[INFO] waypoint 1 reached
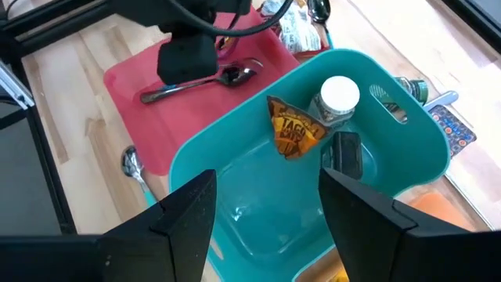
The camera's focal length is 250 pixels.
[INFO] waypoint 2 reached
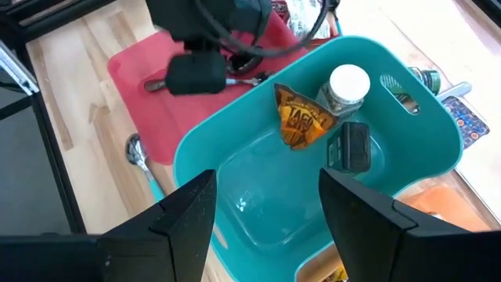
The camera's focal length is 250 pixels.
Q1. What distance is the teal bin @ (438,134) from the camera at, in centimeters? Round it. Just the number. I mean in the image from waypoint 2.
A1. 27

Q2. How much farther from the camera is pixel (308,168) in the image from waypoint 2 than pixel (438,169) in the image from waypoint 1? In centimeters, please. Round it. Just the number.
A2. 11

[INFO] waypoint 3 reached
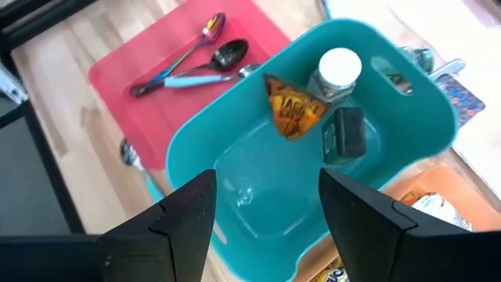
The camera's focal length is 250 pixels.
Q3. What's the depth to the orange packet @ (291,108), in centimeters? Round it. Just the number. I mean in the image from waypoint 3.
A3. 32

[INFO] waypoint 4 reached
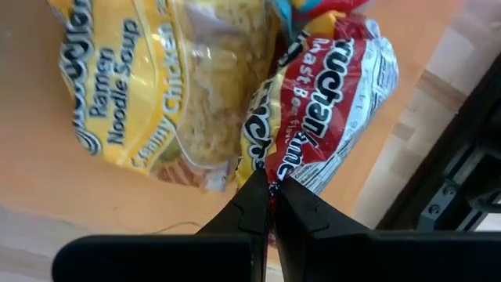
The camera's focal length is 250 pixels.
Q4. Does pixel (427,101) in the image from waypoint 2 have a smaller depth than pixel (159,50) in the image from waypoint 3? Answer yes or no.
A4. yes

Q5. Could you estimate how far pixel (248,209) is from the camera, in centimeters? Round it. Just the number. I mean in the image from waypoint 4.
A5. 7

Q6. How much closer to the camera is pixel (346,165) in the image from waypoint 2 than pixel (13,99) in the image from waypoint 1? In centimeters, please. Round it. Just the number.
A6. 16

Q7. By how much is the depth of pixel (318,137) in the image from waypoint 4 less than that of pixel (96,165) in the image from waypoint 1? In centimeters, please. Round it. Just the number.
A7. 30

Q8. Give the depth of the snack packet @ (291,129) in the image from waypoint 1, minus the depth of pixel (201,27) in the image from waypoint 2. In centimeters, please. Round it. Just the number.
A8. 13

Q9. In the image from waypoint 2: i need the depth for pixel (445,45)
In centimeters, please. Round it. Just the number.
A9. 41

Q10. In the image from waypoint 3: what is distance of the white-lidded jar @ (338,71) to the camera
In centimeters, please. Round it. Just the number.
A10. 28

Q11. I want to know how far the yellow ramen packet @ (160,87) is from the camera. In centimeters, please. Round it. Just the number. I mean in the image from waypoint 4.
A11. 13

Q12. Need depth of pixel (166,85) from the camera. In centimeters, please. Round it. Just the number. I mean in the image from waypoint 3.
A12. 40

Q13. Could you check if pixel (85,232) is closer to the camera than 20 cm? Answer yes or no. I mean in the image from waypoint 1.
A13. no

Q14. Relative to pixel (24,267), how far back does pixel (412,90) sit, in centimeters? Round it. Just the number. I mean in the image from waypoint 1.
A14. 33

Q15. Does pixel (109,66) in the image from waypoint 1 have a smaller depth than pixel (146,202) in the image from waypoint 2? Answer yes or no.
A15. no

